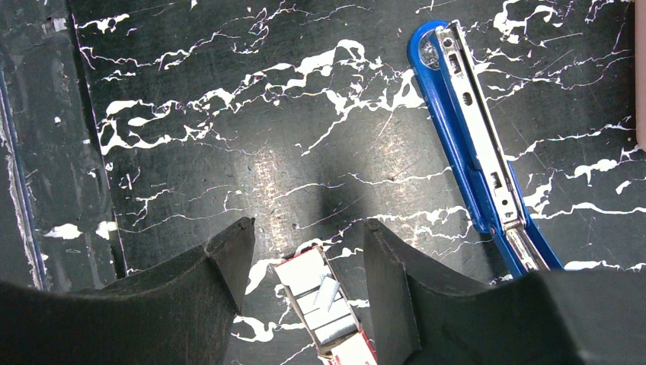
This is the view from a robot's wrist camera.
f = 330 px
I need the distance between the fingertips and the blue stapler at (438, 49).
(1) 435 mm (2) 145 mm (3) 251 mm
2

